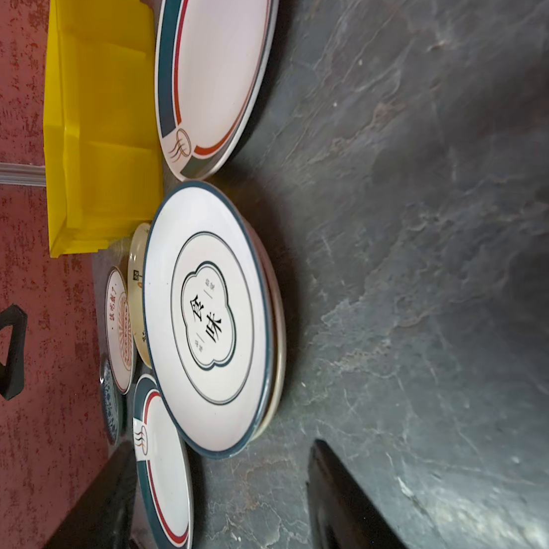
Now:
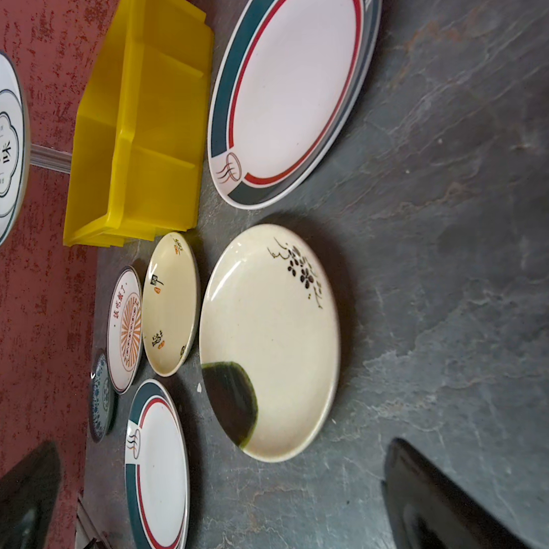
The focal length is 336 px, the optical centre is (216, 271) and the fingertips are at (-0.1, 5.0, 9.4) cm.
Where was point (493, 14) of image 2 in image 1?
out of view
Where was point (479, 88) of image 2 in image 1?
out of view
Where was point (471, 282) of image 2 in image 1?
[408, 208]
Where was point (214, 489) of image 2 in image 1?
[213, 472]
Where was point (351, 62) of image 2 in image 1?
out of view
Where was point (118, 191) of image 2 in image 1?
[73, 190]
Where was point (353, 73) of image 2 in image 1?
[268, 10]
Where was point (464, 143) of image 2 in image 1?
[383, 58]
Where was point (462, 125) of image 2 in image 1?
[378, 39]
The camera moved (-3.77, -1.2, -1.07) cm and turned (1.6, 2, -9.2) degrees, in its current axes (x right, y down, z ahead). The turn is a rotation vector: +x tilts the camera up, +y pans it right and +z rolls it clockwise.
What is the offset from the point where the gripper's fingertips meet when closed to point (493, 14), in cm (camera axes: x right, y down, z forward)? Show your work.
Match in image 1: out of view, so can't triangulate
Depth by eye ≈ 14.8 cm
Right of the camera ≈ 12.3 cm
Down from the camera ≈ -10.7 cm
Offset = (right, down, depth) - fingertips = (12.3, -10.7, 14.8) - (-0.1, 5.0, 9.4) = (12.4, -15.7, 5.4) cm
If I closed now, would that point be between the fingertips? no
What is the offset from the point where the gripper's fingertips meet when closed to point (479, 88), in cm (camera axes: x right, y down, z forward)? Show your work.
Match in image 1: out of view, so can't triangulate
Depth by eye ≈ 14.9 cm
Right of the camera ≈ 11.7 cm
Down from the camera ≈ -7.6 cm
Offset = (right, down, depth) - fingertips = (11.7, -7.6, 14.9) - (-0.1, 5.0, 9.4) = (11.8, -12.6, 5.5) cm
If I closed now, would that point be between the fingertips? no
